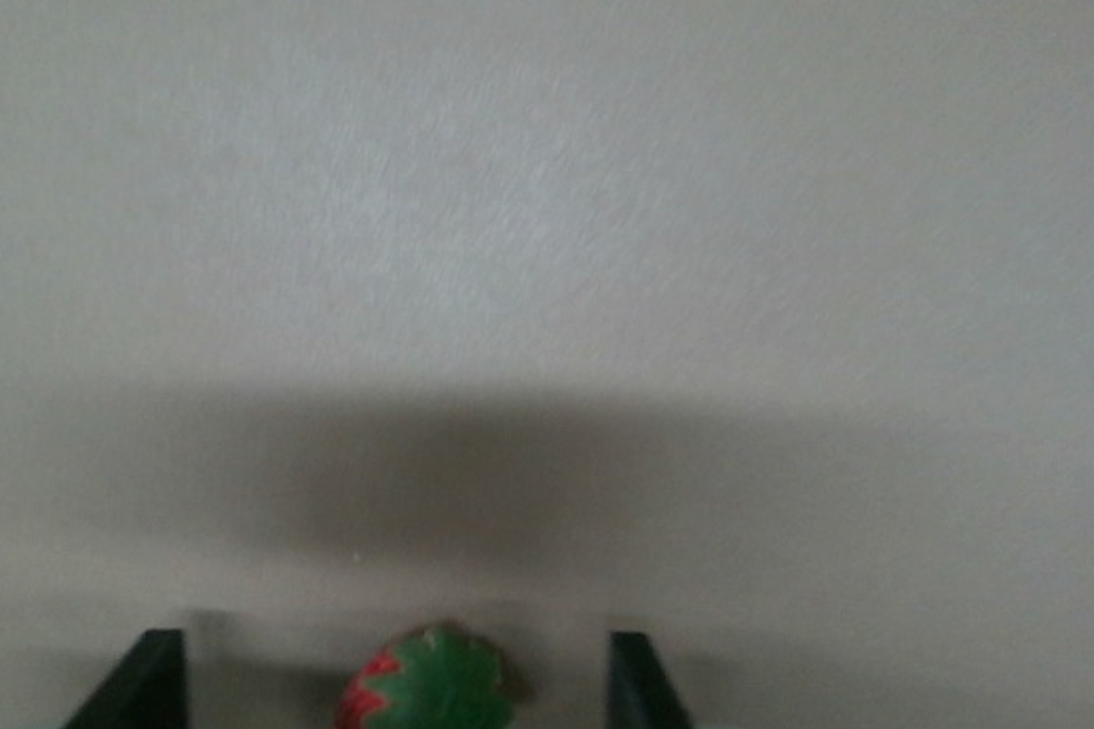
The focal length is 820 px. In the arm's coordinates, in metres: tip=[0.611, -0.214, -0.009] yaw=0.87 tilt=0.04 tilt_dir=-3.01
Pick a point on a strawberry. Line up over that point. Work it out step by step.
Strawberry: pixel (425, 715)
Going straight down, the gripper lands at: (396, 659)
Offset right in the image ≈ 0.007 m
Offset up in the image ≈ 0.001 m
Image right, in the arm's axes = (cos(yaw), sin(yaw)) = (cos(0.87), sin(0.87)) = (0.645, 0.764)
Image up, in the arm's axes = (-sin(yaw), cos(yaw)) = (-0.764, 0.645)
Move = offset right × image right + offset up × image up = 0.007 × (0.645, 0.764) + 0.001 × (-0.764, 0.645) = (0.004, 0.006) m
New position = tip + move = (0.611, -0.214) + (0.004, 0.006) = (0.615, -0.208) m
Length of the move = √(0.004² + 0.006²) = 0.007 m
Lined up already (within 0.02 m)? 0.007 < 0.02, so yes
